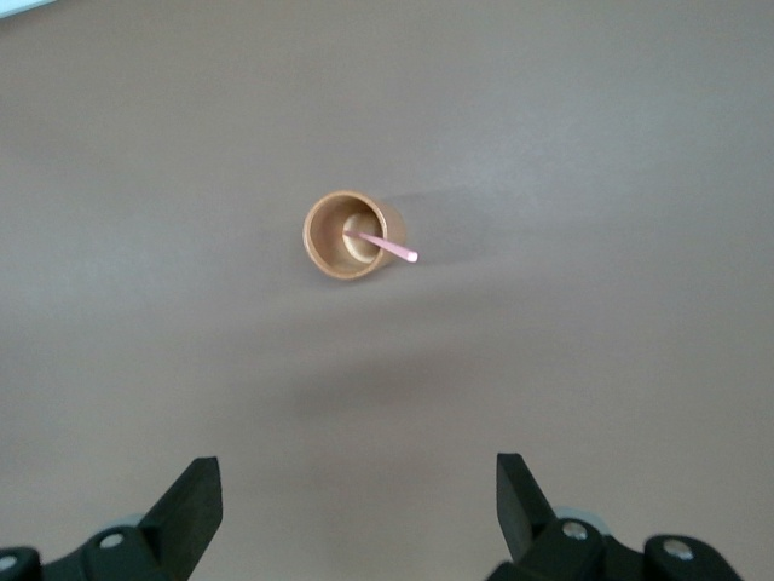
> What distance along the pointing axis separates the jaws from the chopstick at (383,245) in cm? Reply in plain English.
27.9 cm forward.
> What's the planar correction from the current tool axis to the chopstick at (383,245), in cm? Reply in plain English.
Move the gripper 0.8 cm right and 7.2 cm up.
